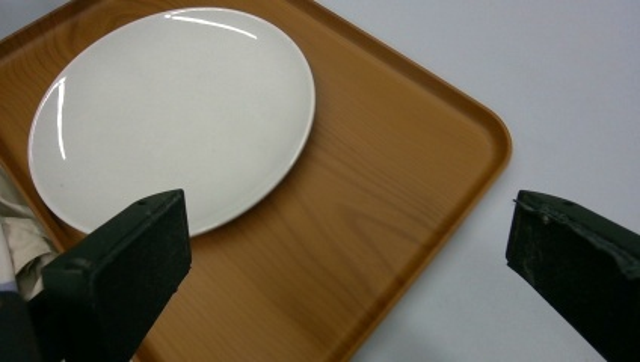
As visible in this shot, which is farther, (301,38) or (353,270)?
(301,38)

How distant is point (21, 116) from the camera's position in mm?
263

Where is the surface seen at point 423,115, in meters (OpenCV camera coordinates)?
(0.077, -0.048, 0.243)

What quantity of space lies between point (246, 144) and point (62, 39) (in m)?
0.22

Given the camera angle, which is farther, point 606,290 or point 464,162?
point 464,162

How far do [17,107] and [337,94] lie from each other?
262 mm

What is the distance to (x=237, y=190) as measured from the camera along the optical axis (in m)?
0.22

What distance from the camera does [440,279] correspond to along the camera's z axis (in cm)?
19.6

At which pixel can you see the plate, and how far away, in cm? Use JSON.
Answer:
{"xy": [180, 106], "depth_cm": 25.4}

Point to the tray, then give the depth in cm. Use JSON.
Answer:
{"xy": [393, 174], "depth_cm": 22.3}

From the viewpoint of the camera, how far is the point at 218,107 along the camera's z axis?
0.25 meters

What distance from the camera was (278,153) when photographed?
8.82 inches

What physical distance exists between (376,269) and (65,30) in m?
0.35

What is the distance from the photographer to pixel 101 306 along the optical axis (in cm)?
5.8

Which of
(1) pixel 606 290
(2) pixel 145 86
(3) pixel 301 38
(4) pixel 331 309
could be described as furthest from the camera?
(3) pixel 301 38

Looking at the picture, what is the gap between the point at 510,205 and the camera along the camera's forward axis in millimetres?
214

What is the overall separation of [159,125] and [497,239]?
0.817 feet

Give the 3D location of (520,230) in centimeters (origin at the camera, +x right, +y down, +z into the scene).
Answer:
(5.2, 1.3, 8.4)

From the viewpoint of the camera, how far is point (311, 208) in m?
0.21
